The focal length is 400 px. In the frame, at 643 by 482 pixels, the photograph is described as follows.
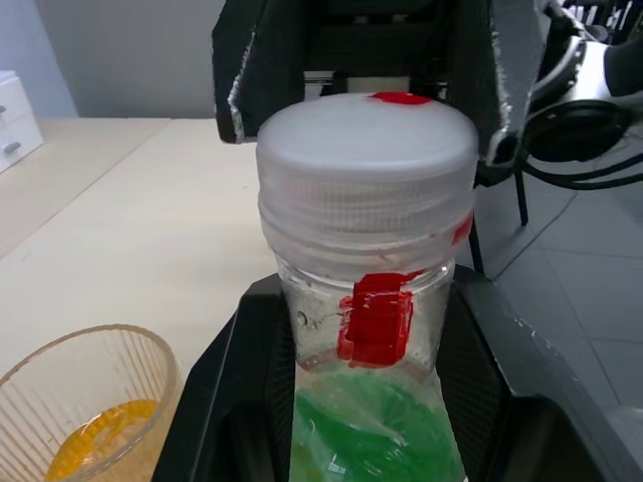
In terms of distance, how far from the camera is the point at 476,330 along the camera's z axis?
0.063m

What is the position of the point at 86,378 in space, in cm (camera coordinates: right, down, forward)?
(-10.2, 6.0, 17.4)

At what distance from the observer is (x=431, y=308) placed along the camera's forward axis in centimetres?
7.0

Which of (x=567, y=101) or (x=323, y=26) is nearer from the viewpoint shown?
(x=323, y=26)

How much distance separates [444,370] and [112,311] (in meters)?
0.301

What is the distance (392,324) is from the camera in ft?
0.216

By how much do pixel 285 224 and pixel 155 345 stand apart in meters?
0.137

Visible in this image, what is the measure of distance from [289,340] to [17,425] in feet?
0.465

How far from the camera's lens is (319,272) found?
0.063 meters

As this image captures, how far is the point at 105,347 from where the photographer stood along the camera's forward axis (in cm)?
17.5

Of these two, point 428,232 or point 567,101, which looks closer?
point 428,232

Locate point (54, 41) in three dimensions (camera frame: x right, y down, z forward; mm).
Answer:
(-517, -396, 774)

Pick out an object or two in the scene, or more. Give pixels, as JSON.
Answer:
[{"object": "glass", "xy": [95, 403]}]

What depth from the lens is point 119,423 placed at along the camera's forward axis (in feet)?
0.613

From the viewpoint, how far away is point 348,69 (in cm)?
11.4

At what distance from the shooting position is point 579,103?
25.5 cm

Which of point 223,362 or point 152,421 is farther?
point 152,421
